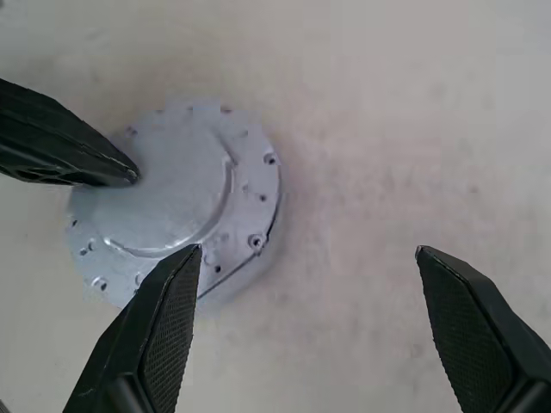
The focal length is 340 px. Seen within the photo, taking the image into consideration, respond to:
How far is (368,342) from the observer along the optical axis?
0.14 metres

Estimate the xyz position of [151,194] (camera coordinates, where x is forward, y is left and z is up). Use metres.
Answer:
(0.133, 0.049, 0.004)

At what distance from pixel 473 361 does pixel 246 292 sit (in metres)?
0.10

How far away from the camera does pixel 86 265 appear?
0.422ft

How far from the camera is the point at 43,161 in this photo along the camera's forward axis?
0.393ft

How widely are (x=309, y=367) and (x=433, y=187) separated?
10.1cm

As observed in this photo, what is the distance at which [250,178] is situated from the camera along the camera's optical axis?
0.448ft

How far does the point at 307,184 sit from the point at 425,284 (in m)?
0.09

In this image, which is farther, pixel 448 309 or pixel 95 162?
pixel 95 162

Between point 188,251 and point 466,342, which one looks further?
point 188,251

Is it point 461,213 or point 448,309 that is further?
point 461,213

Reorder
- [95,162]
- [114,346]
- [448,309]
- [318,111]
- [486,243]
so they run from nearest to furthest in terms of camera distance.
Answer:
[114,346], [448,309], [95,162], [486,243], [318,111]

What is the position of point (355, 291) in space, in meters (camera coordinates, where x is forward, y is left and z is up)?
(0.150, -0.036, -0.039)

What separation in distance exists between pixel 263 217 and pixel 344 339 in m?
0.06

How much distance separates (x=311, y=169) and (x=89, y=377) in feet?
0.45

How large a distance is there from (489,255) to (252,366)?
0.371ft

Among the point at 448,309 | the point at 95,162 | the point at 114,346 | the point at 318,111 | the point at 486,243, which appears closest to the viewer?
the point at 114,346

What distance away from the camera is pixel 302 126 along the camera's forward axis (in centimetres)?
18.6

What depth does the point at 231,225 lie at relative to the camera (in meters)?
0.13

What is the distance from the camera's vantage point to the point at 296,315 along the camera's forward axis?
0.490ft

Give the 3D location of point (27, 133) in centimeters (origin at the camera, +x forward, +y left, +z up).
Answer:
(12.0, 8.9, 2.5)

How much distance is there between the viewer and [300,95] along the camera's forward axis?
193 mm

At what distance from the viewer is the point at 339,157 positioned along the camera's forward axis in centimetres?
17.6
